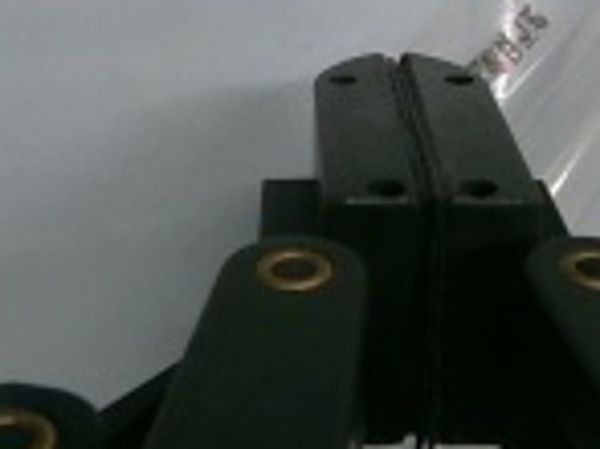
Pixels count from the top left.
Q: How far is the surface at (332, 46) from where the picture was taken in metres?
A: 0.115 metres
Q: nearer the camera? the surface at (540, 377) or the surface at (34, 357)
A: The surface at (540, 377)
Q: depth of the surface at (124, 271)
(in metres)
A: 0.103 metres
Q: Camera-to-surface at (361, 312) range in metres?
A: 0.072 metres
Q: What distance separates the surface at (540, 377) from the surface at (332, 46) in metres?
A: 0.057 metres
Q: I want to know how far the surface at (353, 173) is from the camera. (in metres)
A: 0.086 metres
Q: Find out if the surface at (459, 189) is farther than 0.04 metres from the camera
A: Yep
